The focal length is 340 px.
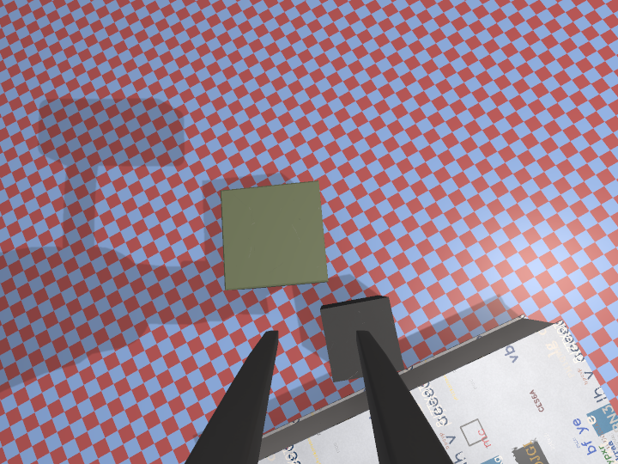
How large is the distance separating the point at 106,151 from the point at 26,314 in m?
0.121

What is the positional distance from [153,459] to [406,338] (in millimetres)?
171

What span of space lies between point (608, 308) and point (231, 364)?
0.233 meters

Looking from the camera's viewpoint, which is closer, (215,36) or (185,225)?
(185,225)

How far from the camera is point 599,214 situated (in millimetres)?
212

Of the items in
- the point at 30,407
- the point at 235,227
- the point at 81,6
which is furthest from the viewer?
the point at 81,6

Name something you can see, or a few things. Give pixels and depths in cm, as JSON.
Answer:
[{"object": "block", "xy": [346, 327], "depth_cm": 17.5}, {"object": "cube", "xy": [273, 236], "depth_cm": 17.0}]

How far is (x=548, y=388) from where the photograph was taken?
16.6 cm

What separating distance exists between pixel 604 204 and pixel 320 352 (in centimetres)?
20.2

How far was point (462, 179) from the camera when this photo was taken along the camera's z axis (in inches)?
8.68

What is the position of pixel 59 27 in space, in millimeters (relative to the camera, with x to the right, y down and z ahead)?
(-191, -156, 257)

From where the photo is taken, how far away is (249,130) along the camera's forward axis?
0.235 m

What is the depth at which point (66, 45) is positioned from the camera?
0.254 m

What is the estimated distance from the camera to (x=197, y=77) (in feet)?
0.799

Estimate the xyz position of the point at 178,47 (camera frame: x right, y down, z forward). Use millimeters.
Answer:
(-96, -136, 248)

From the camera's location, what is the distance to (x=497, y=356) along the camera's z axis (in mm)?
170

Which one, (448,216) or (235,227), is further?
(448,216)

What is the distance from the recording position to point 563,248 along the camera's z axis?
0.689 feet
